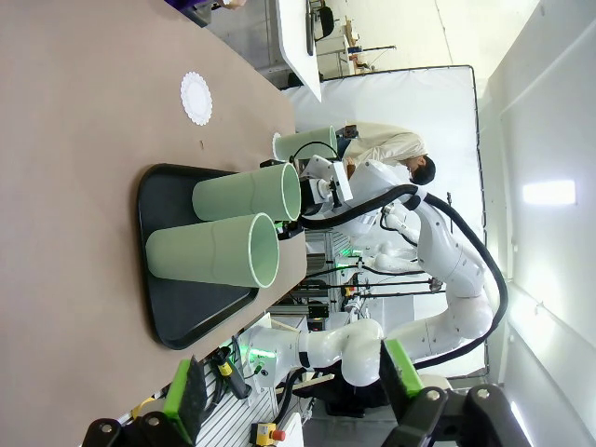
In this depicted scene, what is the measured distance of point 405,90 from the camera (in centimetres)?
304.8

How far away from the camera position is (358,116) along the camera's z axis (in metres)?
3.193

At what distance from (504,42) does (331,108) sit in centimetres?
231.4

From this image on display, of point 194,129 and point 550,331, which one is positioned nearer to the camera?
point 194,129

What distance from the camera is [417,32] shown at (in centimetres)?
331.7

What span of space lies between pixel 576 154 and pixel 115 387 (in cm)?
314.8

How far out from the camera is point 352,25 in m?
3.540

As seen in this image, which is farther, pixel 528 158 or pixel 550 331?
pixel 528 158

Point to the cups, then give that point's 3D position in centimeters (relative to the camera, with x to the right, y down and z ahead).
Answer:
(219, 252), at (-8.0, 2.4, 36.1)

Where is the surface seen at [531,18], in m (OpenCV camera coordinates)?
(2.330, -2.079, 2.217)

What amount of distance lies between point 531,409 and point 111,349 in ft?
12.790

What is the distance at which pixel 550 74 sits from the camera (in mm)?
2158

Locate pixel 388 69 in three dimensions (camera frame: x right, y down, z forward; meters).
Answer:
(1.096, -1.847, 3.470)

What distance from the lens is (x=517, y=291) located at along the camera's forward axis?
313.6 cm

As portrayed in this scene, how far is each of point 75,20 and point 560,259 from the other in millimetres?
3409

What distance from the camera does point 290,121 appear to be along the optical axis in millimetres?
1134

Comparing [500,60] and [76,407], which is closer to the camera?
[76,407]

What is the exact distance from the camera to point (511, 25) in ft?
9.295
